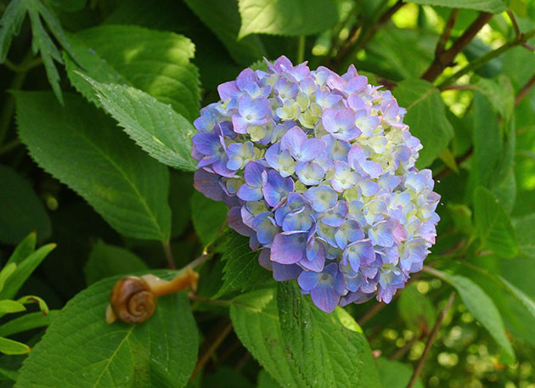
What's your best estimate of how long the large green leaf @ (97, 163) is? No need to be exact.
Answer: About 13 cm
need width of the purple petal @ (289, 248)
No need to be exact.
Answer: About 2 cm
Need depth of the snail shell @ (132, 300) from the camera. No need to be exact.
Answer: About 54 cm
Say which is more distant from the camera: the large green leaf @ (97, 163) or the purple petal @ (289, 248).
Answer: The large green leaf
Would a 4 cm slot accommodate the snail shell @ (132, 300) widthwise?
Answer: Yes
